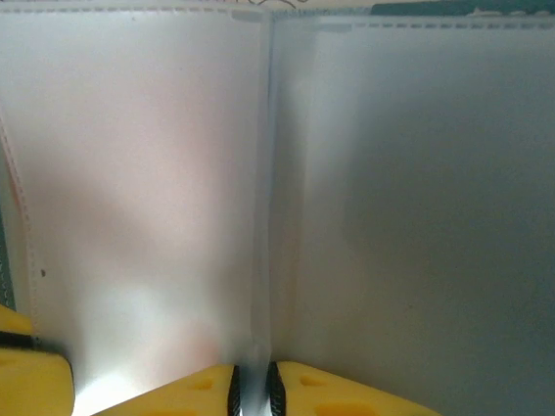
gripper translation to the leaf at pixel 259,245	Right by 0.0 cm, up by 3.7 cm, back by 0.1 cm.
